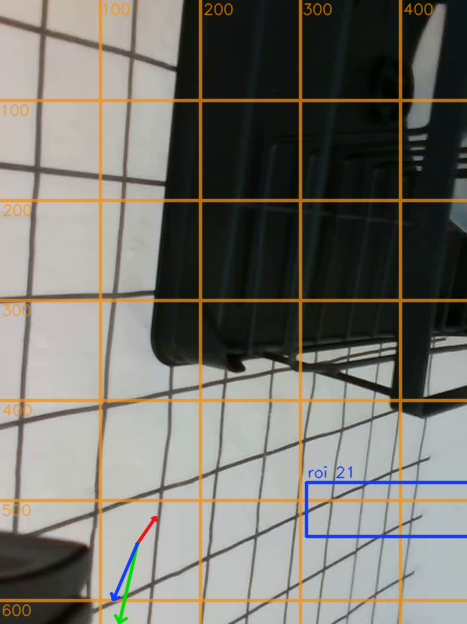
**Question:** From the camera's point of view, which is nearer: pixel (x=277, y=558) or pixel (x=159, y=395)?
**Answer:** pixel (x=159, y=395)

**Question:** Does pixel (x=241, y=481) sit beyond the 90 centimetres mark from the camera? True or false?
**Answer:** false

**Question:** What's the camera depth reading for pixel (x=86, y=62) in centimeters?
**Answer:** 31.2

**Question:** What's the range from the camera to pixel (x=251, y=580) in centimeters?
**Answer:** 49.6

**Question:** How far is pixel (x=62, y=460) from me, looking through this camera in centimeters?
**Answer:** 35.5

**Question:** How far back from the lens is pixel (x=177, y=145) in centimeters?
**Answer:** 35.4

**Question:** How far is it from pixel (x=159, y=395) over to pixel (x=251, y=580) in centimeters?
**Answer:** 18.0

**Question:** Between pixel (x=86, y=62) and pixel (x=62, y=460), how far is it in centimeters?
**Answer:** 18.7

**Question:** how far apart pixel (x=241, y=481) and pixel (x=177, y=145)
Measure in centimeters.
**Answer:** 22.2

